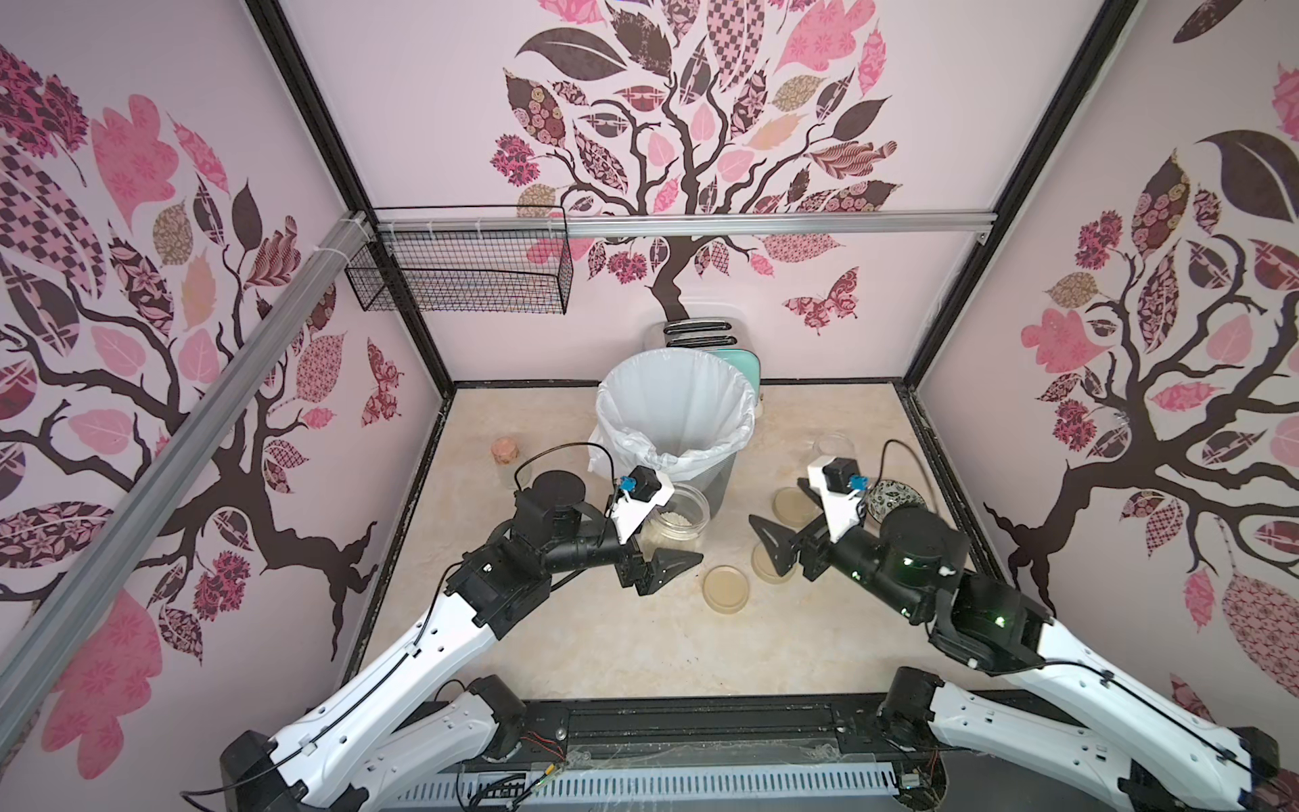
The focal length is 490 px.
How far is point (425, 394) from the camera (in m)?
1.204
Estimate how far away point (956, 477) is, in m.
1.117
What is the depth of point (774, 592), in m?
0.899
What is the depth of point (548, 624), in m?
0.875
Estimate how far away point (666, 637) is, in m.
0.856
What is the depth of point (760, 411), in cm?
114.1
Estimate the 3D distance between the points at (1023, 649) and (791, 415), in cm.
76.7
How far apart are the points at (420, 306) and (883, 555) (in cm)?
102.6
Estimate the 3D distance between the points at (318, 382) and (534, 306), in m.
0.375
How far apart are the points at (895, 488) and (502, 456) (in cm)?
78.8
